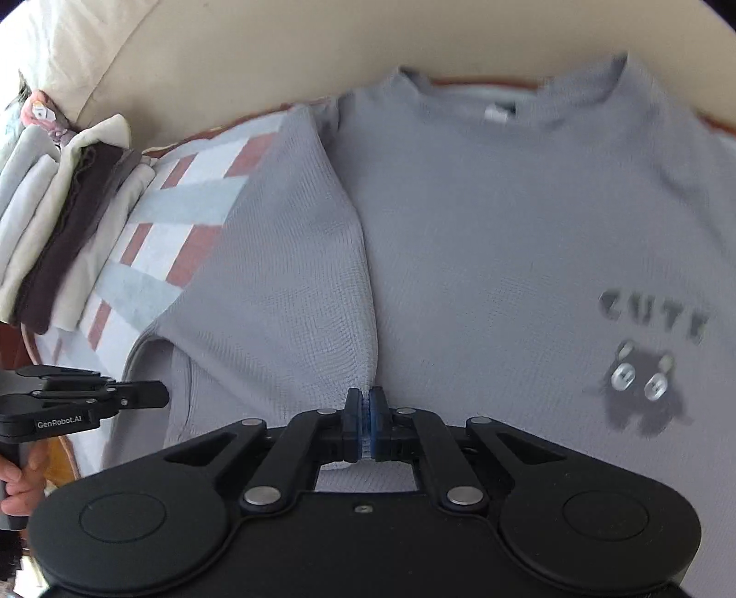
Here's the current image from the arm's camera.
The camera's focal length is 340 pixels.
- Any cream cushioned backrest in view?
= yes
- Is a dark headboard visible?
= no
